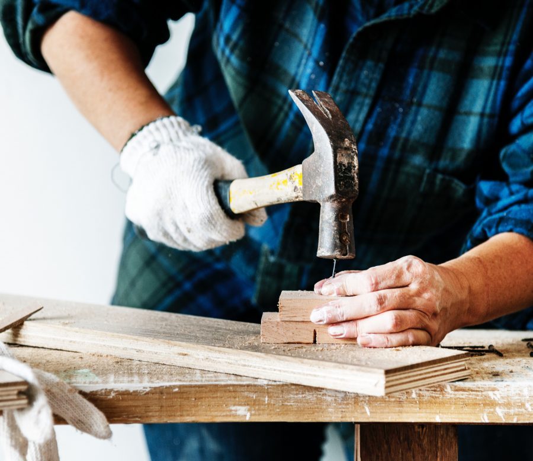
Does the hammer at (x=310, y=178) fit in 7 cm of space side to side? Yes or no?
No.
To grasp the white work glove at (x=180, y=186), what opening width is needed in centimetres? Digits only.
10.5
